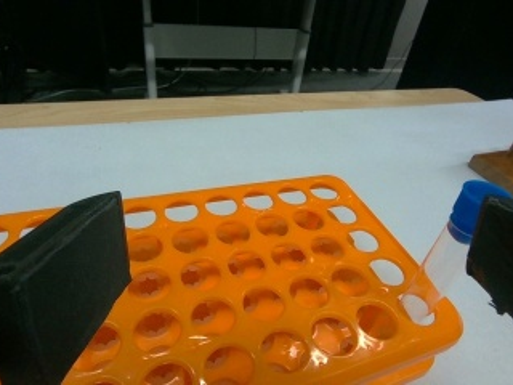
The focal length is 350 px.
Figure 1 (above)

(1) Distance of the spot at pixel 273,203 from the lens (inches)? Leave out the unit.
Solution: 8
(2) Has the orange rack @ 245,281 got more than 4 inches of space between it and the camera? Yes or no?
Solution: yes
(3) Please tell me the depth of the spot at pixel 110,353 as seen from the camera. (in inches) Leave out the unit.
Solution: 5
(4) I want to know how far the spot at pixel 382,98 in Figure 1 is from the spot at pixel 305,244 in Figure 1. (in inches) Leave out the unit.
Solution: 18
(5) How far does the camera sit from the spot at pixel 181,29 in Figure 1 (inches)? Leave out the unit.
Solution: 62
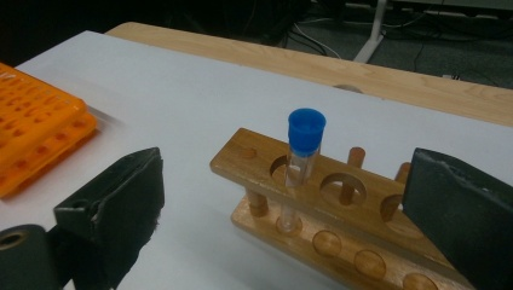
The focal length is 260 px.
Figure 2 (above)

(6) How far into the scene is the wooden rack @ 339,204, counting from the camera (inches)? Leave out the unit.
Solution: 5
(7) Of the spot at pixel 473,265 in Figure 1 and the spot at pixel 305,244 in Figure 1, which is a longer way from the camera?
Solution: spot at pixel 305,244 in Figure 1
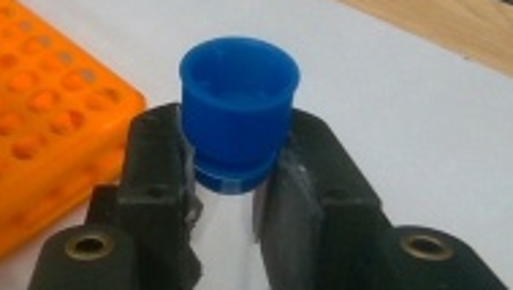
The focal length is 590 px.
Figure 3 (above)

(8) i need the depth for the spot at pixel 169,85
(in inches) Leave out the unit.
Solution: 15
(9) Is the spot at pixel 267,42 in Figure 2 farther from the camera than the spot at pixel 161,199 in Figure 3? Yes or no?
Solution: yes
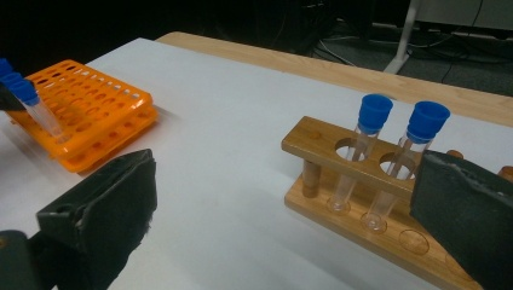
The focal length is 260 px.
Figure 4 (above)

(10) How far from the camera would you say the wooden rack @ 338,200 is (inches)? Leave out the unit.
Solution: 8
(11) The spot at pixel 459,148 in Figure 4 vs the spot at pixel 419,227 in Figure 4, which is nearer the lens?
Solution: spot at pixel 419,227 in Figure 4
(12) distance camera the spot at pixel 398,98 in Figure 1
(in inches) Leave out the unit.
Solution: 22
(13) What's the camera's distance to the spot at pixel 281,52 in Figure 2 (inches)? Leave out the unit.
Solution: 17
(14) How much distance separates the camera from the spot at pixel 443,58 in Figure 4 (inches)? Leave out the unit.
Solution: 61
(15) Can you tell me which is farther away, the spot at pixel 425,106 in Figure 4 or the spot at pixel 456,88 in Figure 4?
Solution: spot at pixel 456,88 in Figure 4
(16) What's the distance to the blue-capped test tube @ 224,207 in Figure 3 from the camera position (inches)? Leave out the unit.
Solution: 4
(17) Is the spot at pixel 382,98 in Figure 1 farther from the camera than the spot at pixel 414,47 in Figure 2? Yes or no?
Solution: no
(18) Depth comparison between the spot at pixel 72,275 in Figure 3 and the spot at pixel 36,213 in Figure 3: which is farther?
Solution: spot at pixel 36,213 in Figure 3
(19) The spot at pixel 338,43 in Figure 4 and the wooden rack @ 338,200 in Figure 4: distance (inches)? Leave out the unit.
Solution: 75
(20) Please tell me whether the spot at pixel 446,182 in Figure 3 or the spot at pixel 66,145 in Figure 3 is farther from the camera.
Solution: spot at pixel 446,182 in Figure 3
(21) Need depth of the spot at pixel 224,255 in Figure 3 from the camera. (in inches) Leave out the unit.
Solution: 4
